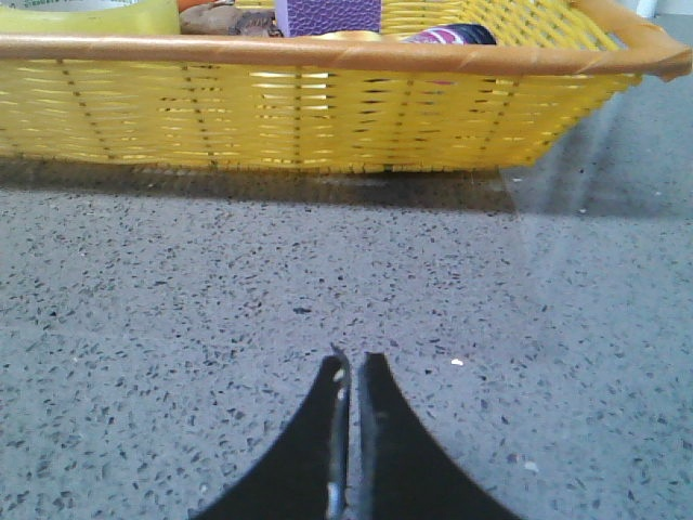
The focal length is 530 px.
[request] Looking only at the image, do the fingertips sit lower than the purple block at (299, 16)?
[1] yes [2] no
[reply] [1]
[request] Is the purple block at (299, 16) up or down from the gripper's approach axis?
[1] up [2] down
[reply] [1]
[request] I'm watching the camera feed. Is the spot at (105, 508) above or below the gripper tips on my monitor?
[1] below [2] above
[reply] [1]
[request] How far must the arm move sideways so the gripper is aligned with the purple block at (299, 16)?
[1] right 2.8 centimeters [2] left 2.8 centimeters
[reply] [2]
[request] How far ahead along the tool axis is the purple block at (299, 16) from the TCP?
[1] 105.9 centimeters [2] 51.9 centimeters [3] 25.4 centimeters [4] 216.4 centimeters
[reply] [3]
